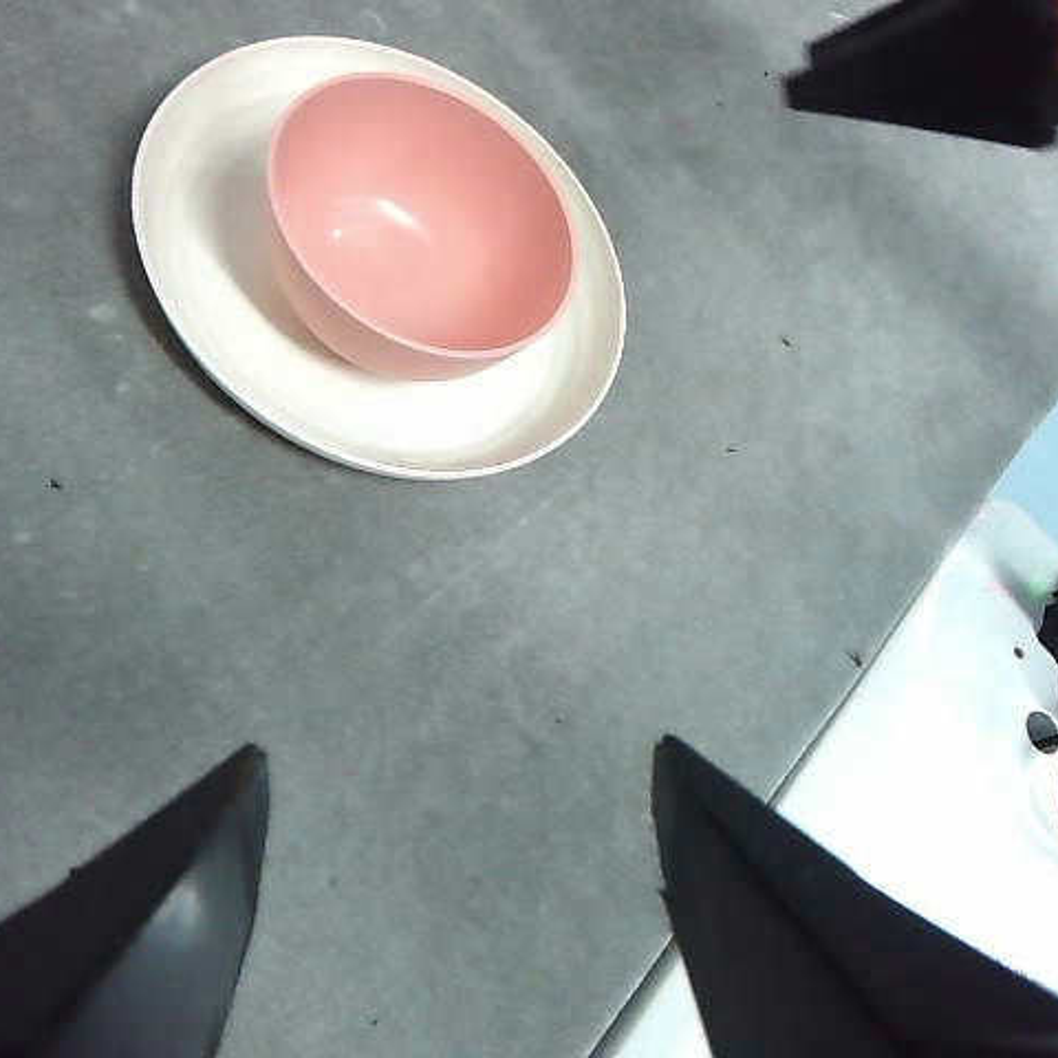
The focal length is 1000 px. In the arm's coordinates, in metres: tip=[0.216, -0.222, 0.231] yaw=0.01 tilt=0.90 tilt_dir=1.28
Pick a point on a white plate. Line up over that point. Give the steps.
White plate: pixel (494, 419)
Spot straight below the gripper: (225, 949)
Offset right in the image: about 0.085 m
Offset up in the image: about 0.199 m
Image right, in the arm's axes = (cos(yaw), sin(yaw)) = (cos(0.01), sin(0.01)) = (1.000, 0.010)
Image up, in the arm's axes = (-sin(yaw), cos(yaw)) = (-0.010, 1.000)
Move = offset right * image right + offset up * image up = 0.085 * (1.000, 0.010) + 0.199 * (-0.010, 1.000) = (0.083, 0.200) m
Goal = tip + move = (0.216, -0.222) + (0.083, 0.200) = (0.299, -0.022) m
Length of the move = sqrt(0.083^2 + 0.200^2) = 0.217 m
Lined up already (within 0.02 m)? 0.217 >= 0.02, so no
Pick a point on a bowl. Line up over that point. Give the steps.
Bowl: pixel (426, 243)
Spot straight below the gripper: (225, 949)
Offset right in the image: about 0.052 m
Offset up in the image: about 0.274 m
Image right, in the arm's axes = (cos(yaw), sin(yaw)) = (cos(0.01), sin(0.01)) = (1.000, 0.010)
Image up, in the arm's axes = (-sin(yaw), cos(yaw)) = (-0.010, 1.000)
Move = offset right * image right + offset up * image up = 0.052 * (1.000, 0.010) + 0.274 * (-0.010, 1.000) = (0.049, 0.275) m
Goal = tip + move = (0.216, -0.222) + (0.049, 0.275) = (0.265, 0.053) m
Length of the move = sqrt(0.049^2 + 0.275^2) = 0.279 m
Lined up already (within 0.02 m)? 0.279 >= 0.02, so no
